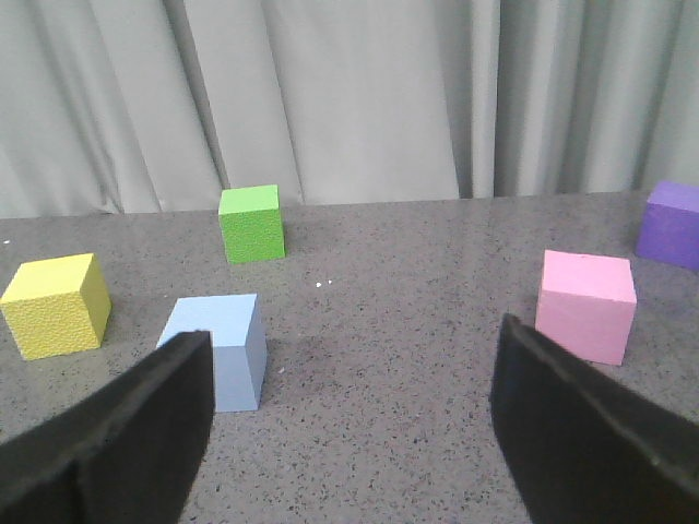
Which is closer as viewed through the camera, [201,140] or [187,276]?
[187,276]

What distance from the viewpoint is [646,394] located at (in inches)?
14.91

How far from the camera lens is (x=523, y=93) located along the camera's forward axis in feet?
2.106

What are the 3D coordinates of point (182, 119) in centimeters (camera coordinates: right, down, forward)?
(-19.7, -13.9, 63.3)

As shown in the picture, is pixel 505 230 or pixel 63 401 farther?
pixel 505 230

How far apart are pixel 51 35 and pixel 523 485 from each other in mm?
681

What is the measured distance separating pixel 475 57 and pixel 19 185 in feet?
1.899

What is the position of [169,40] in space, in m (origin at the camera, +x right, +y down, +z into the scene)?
(-0.200, -0.218, 0.598)

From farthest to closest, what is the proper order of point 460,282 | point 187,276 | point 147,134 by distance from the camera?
point 147,134 > point 187,276 > point 460,282

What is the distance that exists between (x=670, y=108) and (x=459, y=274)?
36.3cm

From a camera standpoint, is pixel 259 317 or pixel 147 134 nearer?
pixel 259 317

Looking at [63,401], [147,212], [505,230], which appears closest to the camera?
[63,401]

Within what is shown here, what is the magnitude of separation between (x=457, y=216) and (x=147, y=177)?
0.388 metres

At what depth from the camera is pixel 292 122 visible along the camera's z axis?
2.100 feet

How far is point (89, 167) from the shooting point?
671 millimetres

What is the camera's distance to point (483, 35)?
586mm

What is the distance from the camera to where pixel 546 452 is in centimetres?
9.0

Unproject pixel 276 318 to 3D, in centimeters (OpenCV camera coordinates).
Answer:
(-6.6, 7.2, 48.1)

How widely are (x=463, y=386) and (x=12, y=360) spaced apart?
0.370 meters

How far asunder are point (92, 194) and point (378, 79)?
389mm

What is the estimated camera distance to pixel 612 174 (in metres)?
0.666

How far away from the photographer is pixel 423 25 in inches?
23.08

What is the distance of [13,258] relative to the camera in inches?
23.96
